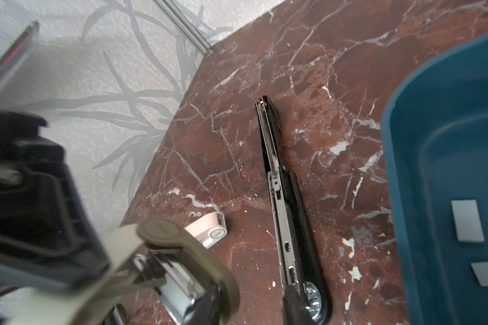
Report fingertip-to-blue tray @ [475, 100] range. 21.0 cm
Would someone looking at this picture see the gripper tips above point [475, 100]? no
